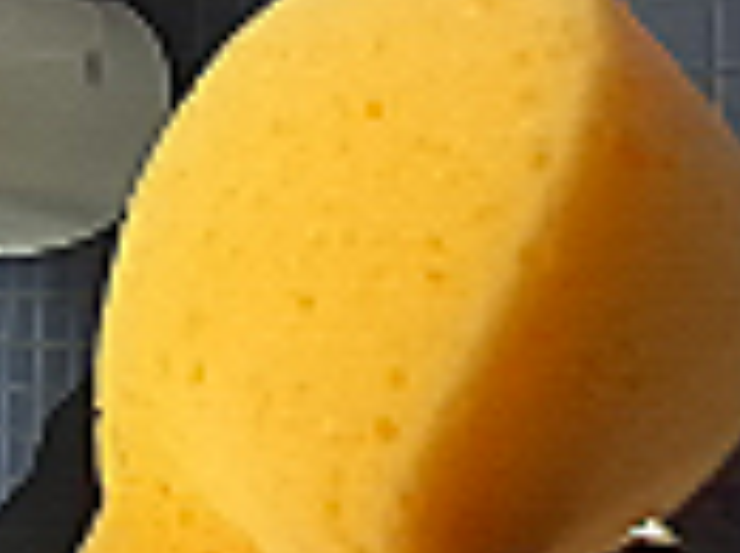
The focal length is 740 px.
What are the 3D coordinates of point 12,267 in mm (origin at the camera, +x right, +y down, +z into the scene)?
(-408, -10, 795)

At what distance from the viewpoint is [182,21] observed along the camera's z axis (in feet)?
2.375

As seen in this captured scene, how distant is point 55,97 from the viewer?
0.601m

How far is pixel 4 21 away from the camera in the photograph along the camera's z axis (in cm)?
56.7

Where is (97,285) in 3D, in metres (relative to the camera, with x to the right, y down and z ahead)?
(-0.283, 0.009, 0.742)

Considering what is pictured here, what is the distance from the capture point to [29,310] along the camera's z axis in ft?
2.563

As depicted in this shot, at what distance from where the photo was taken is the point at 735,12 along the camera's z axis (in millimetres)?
526

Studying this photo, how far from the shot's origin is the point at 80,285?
75.3 centimetres

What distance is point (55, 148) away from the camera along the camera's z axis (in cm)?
61.6

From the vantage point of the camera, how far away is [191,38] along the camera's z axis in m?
0.720

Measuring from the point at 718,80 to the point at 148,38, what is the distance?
47.6 centimetres

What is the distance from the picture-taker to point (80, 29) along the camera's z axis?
0.625 metres

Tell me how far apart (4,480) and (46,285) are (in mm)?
233

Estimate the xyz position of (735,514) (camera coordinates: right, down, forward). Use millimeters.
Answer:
(227, 151, 523)
